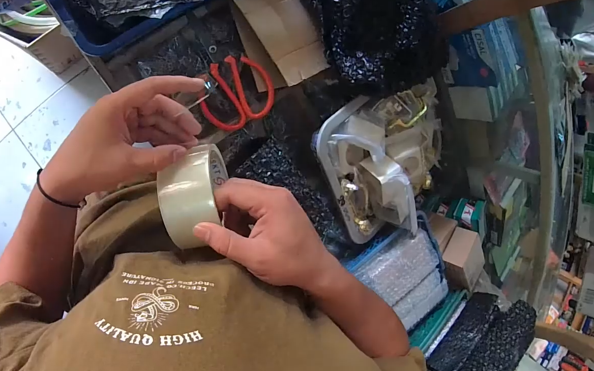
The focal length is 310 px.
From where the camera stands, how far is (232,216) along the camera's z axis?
0.274 metres

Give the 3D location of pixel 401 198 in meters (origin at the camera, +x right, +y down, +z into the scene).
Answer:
(0.175, 0.017, 0.501)

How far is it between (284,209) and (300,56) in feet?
0.897

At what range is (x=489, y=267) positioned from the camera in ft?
2.564

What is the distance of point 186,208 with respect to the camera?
0.240 metres

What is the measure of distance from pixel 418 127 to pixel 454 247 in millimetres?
262

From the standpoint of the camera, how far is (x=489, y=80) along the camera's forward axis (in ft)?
1.564

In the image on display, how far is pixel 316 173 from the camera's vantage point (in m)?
0.540

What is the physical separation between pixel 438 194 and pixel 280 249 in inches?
23.60

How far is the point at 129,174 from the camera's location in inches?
8.41

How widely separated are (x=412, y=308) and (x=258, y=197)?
1.549 feet

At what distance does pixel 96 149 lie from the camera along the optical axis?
0.634 feet

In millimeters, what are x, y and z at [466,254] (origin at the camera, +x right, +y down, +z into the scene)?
(360, 125, 568)

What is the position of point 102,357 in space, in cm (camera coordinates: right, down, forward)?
(-9.6, 8.9, 12.0)

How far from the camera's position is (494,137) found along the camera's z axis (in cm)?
63.3

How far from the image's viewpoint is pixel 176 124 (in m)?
0.258
